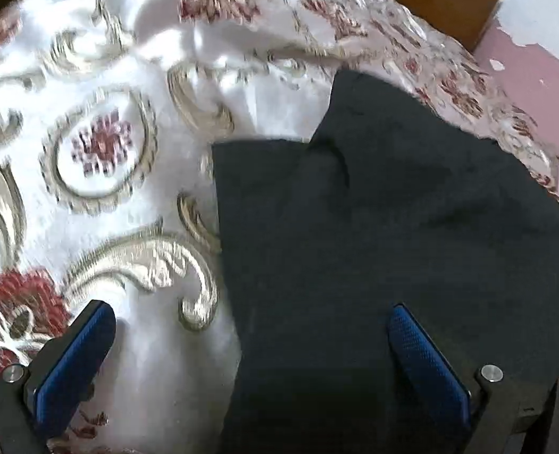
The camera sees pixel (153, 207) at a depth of 15 cm.
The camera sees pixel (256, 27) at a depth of 29 cm.
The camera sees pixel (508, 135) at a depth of 73 cm.
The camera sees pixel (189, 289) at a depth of 14 cm.
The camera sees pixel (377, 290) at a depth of 13 cm.
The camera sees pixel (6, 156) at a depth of 11 cm.
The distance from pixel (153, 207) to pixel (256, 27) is 24 cm.
